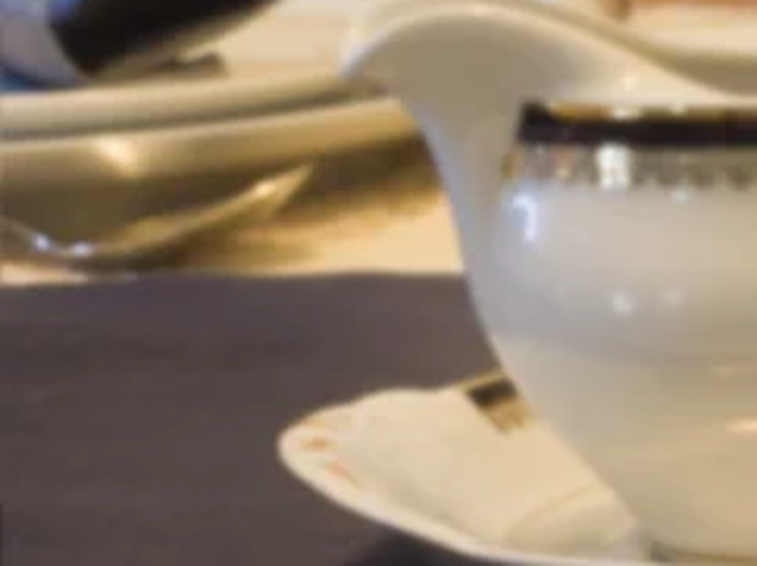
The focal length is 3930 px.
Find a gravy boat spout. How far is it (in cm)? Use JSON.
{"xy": [498, 76], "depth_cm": 69.9}
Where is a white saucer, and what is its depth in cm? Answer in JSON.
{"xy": [580, 539], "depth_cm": 72.4}
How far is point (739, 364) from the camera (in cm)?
66.6
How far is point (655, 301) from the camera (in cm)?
66.8
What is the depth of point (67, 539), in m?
0.747
